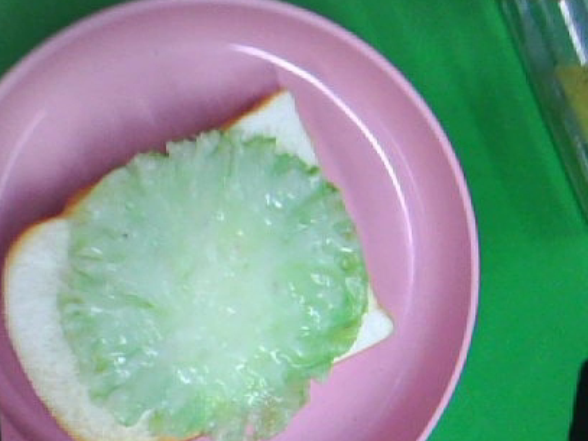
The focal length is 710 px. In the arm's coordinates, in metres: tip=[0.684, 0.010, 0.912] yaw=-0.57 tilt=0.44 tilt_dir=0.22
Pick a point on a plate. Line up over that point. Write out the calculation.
Plate: pixel (153, 70)
Where the gripper would land: (151, 289)
Gap right in the image ≈ 0.003 m
Gap up in the image ≈ 0.082 m
Image right, in the arm's axes = (cos(yaw), sin(yaw)) = (cos(-0.57), sin(-0.57)) = (0.842, -0.540)
Image up, in the arm's axes = (-sin(yaw), cos(yaw)) = (0.540, 0.842)
Move = gap right × image right + gap up × image up = 0.003 × (0.842, -0.540) + 0.082 × (0.540, 0.842) = (0.047, 0.067) m
Target = tip + move = (0.684, 0.010) + (0.047, 0.067) = (0.731, 0.077) m
Distance to move = √(0.047² + 0.067²) = 0.082 m
Lined up already (within 0.02 m)? 0.082 ≥ 0.02, so no
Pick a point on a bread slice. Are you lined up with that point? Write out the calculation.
Bread slice: pixel (38, 256)
Where the gripper would land: (151, 289)
Gap right in the image ≈ -0.039 m
Gap up in the image ≈ 0.012 m
Image right, in the arm's axes = (cos(yaw), sin(yaw)) = (cos(-0.57), sin(-0.57)) = (0.842, -0.540)
Image up, in the arm's axes = (-sin(yaw), cos(yaw)) = (0.540, 0.842)
Move = gap right × image right + gap up × image up = -0.039 × (0.842, -0.540) + 0.012 × (0.540, 0.842) = (-0.026, 0.031) m
Target = tip + move = (0.684, 0.010) + (-0.026, 0.031) = (0.658, 0.041) m
Distance to move = √((-0.026)² + 0.031²) = 0.040 m
Lined up (within 0.02 m)? 0.040 ≥ 0.02, so no
